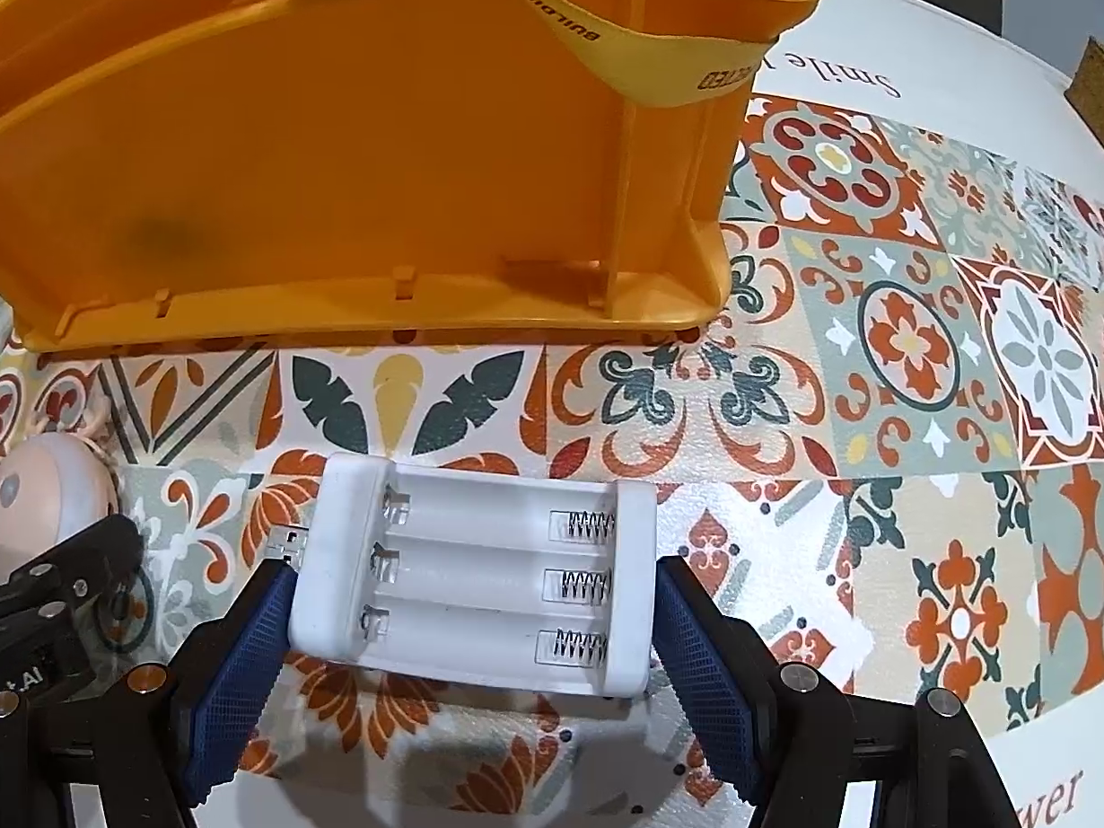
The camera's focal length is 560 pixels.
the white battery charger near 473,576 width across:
1.8 inches
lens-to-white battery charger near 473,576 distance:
4.5 inches
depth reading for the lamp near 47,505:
5.4 inches
